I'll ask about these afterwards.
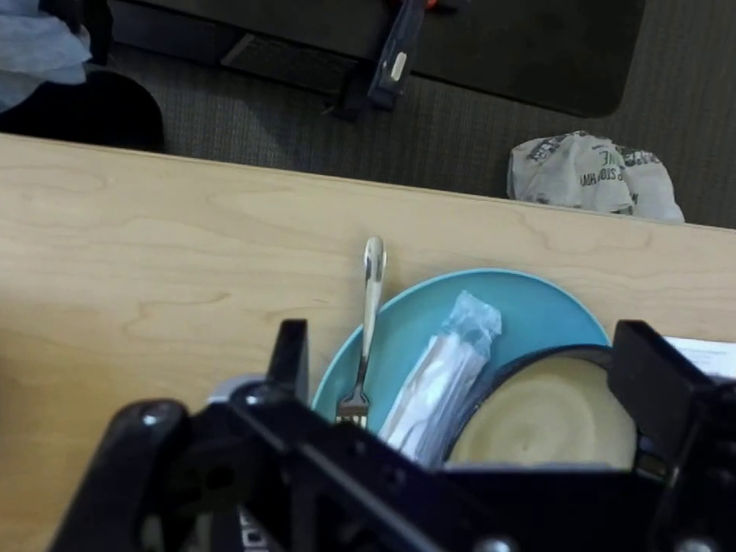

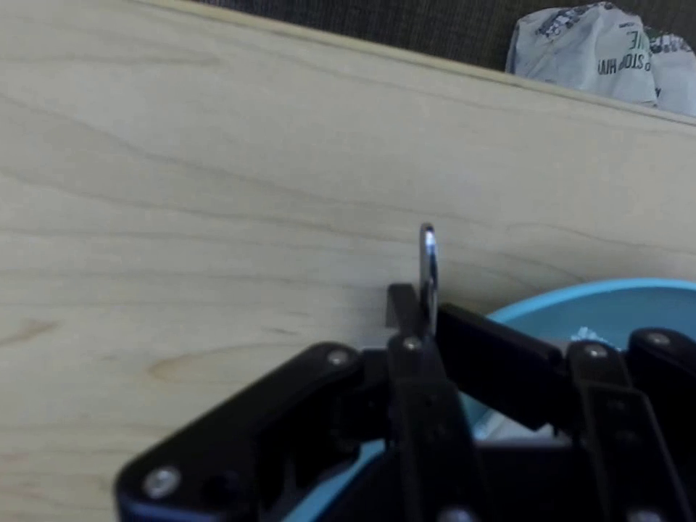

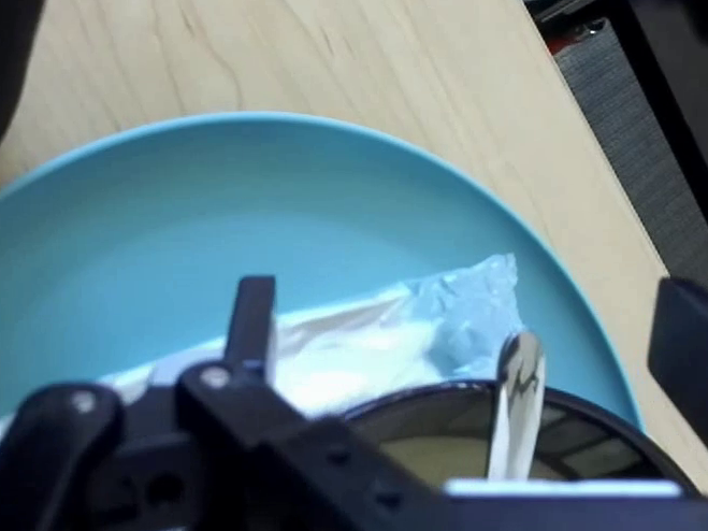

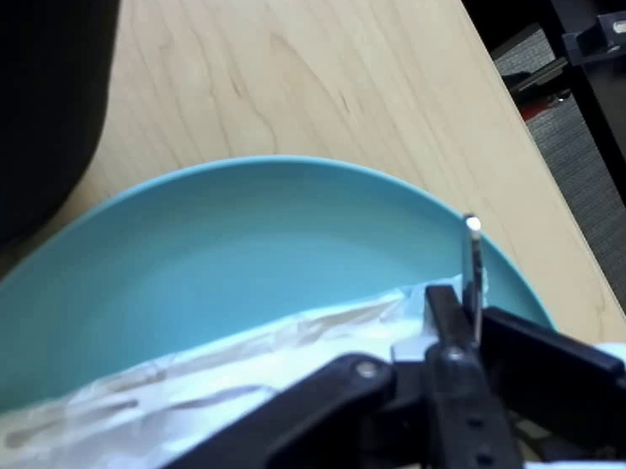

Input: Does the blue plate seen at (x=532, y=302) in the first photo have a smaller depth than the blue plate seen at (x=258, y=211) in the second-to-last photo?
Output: No
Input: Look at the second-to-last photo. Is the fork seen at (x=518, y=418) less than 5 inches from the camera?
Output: No
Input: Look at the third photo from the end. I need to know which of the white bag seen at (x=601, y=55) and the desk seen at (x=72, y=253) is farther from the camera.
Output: white bag
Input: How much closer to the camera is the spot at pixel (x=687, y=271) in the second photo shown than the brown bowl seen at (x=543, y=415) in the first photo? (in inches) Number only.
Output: 9.5
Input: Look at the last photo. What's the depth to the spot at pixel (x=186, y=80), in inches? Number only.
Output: 9.7
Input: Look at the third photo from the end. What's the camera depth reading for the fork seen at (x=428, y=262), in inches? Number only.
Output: 6.3
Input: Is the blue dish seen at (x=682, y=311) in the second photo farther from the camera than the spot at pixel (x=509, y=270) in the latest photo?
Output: No
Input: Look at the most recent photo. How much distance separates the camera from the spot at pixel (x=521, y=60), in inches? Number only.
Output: 16.3
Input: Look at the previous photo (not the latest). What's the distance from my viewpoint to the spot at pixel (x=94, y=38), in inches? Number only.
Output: 8.8
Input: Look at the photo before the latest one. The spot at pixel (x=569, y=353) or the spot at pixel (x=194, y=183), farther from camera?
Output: spot at pixel (x=569, y=353)
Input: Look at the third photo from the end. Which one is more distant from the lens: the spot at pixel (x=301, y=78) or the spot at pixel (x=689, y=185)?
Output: spot at pixel (x=689, y=185)
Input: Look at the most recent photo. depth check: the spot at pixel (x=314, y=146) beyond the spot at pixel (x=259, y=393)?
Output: Yes
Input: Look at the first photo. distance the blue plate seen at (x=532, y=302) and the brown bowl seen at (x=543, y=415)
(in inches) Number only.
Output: 3.7
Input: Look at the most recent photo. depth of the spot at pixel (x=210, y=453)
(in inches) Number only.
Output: 3.8
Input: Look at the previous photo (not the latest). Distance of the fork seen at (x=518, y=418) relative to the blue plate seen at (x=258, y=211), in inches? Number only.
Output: 3.9
